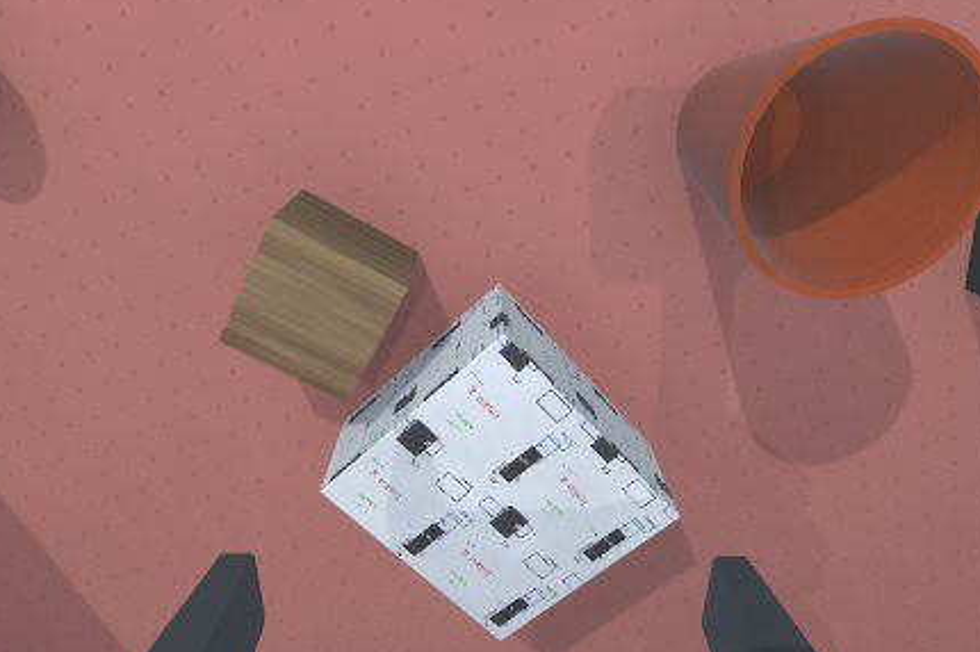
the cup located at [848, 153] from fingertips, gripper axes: Right by 0.13 m, up by 0.05 m, forward by 0.18 m.
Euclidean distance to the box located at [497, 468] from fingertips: 0.17 m.
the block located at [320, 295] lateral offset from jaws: Left by 0.06 m.
